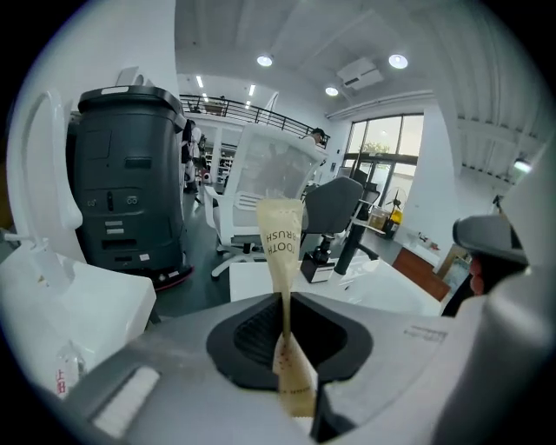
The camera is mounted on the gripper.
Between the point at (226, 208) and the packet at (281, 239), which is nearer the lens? Comparing the packet at (281, 239) with the point at (226, 208), the nearer to the camera is the packet at (281, 239).
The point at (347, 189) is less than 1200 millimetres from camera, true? Yes.
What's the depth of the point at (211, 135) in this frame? Looking through the camera, the point at (211, 135) is about 4196 millimetres away.
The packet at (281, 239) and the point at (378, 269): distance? distance from the packet at (281, 239) to the point at (378, 269) is roughly 590 millimetres
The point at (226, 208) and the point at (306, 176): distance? The distance of the point at (226, 208) from the point at (306, 176) is about 450 millimetres.
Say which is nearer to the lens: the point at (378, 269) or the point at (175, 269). Of the point at (378, 269) and the point at (175, 269), the lower depth value goes to the point at (378, 269).
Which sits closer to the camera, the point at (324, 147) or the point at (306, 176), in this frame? Of the point at (306, 176) and the point at (324, 147), the one nearer the lens is the point at (306, 176).
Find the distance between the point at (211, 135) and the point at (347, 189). Between the point at (211, 135) and the point at (347, 189), the distance is 5676 millimetres.
